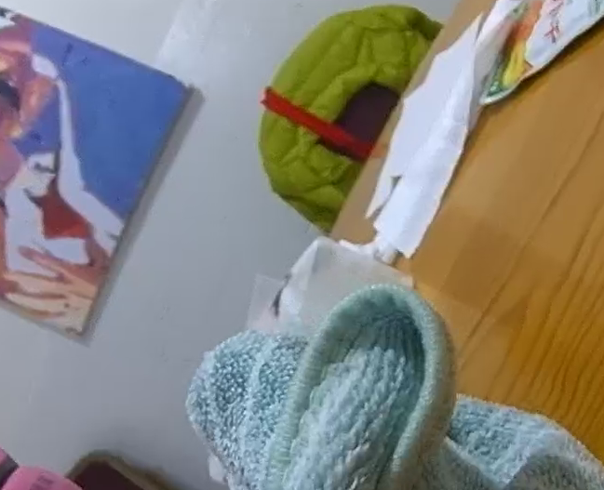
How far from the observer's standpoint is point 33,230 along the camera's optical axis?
1615 millimetres

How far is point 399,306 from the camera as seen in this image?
0.12 metres

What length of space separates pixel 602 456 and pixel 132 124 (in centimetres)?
153.7

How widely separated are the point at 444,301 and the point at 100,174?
53.99 inches

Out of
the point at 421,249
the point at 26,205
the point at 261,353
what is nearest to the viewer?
the point at 261,353

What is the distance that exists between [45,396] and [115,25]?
94.3 centimetres

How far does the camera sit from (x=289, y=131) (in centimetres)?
148.4

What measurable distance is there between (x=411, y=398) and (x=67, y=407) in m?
1.74

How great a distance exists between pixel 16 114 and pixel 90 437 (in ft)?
2.77

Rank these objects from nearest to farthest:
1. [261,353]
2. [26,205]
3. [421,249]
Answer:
[261,353] < [421,249] < [26,205]

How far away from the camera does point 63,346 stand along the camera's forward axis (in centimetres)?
166.3

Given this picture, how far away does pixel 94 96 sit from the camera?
1580mm

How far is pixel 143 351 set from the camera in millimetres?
1681

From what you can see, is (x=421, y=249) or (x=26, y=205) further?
(x=26, y=205)

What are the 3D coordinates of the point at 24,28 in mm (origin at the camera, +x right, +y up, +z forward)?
(-664, 547, 1543)

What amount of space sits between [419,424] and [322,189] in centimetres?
137.2

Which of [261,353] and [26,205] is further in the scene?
[26,205]

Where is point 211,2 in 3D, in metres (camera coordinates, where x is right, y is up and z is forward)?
(-0.211, 0.580, 1.570)

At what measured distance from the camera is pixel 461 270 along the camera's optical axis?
367mm

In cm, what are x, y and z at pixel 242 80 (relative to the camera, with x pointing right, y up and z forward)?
(-13.9, 38.9, 160.0)

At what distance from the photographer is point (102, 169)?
1.61 metres

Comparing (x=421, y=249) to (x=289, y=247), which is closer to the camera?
(x=421, y=249)

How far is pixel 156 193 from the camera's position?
1625mm
